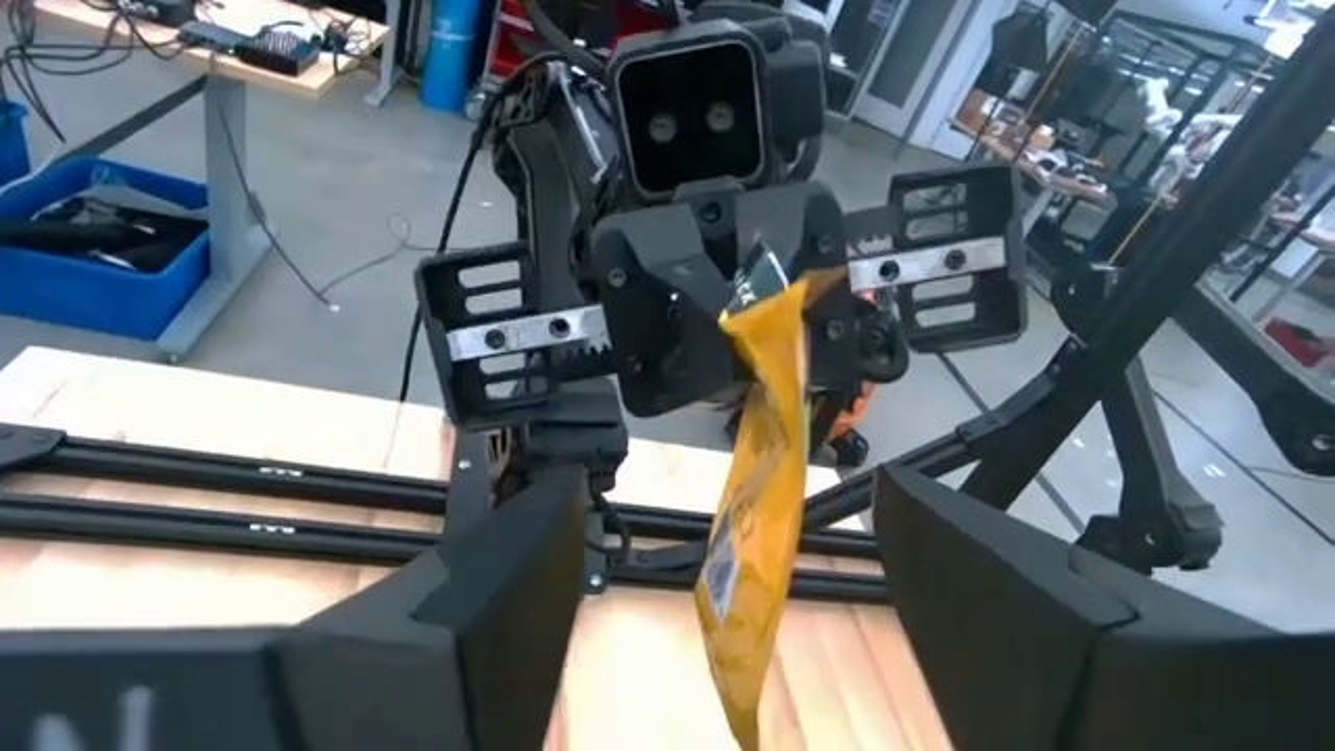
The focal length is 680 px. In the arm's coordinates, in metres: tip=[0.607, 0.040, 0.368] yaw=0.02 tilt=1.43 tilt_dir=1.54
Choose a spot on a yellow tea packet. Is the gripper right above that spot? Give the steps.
Yellow tea packet: at (756, 501)
Where the gripper would land: (735, 499)
Gap right in the image ≈ 0.000 m
Gap up in the image ≈ -0.008 m
Image right, in the arm's axes = (cos(yaw), sin(yaw)) = (cos(0.02), sin(0.02)) = (1.000, 0.020)
Image up, in the arm's axes = (-sin(yaw), cos(yaw)) = (-0.020, 1.000)
Move = gap right * image right + gap up * image up = 0.000 * (1.000, 0.020) + (-0.008) * (-0.020, 1.000) = (0.000, -0.008) m
New position = tip + move = (0.607, 0.040) + (0.000, -0.008) = (0.607, 0.032) m
Length of the move = sqrt(0.000^2 + (-0.008)^2) = 0.008 m
Lined up (within 0.02 m)? 0.008 < 0.02, so yes
